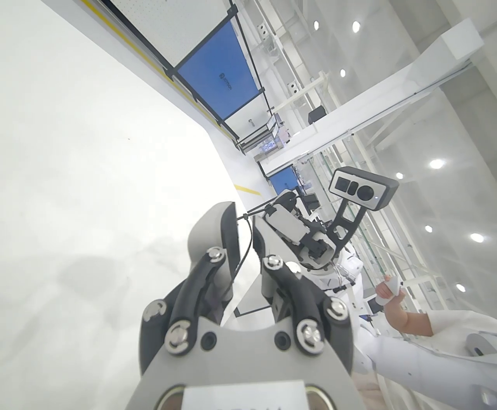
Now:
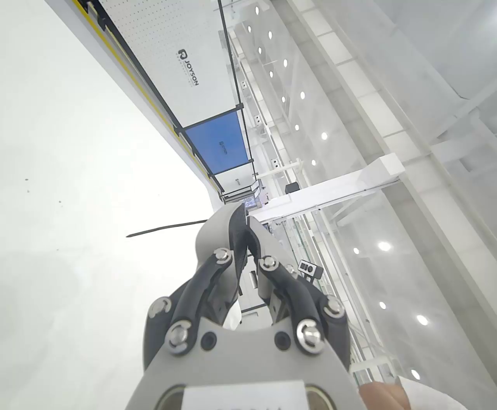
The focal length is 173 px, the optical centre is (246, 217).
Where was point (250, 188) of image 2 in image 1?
[266, 126]
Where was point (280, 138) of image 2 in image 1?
[295, 49]
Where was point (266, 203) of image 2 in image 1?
[288, 141]
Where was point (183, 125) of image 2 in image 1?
[174, 65]
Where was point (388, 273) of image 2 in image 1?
[439, 194]
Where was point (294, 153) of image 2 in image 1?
[316, 66]
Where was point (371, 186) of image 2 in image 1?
[424, 85]
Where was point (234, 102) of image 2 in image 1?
[225, 8]
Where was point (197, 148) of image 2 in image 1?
[197, 92]
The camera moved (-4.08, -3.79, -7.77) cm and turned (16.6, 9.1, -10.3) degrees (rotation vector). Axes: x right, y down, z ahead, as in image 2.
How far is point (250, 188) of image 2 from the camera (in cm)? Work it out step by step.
Match in image 1: (266, 126)
Lens distortion: small
With the camera's turn undone = (266, 126) rotated by (-16.6, -9.1, 10.3) degrees = (248, 185)
Disparity in y = 185 - 188 = -3 px, too small to triangulate
Depth by eye ≈ 431.5 cm
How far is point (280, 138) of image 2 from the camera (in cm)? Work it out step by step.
Match in image 1: (295, 49)
Lens distortion: small
With the camera's turn undone = (295, 49) rotated by (-16.6, -9.1, 10.3) degrees = (279, 137)
Disparity in x = 279 - 280 = -1 px, too small to triangulate
Depth by eye ≈ 540.4 cm
